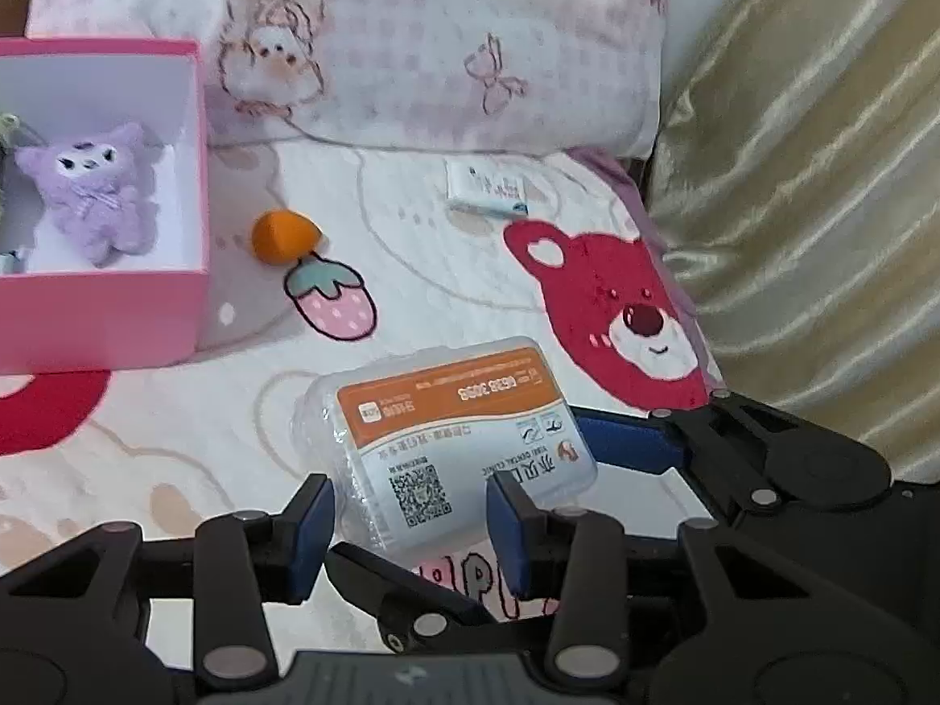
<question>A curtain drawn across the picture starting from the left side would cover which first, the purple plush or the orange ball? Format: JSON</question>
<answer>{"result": "the purple plush"}</answer>
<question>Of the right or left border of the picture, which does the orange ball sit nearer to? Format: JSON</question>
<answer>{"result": "left"}</answer>
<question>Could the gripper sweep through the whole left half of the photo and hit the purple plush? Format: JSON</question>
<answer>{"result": "yes"}</answer>
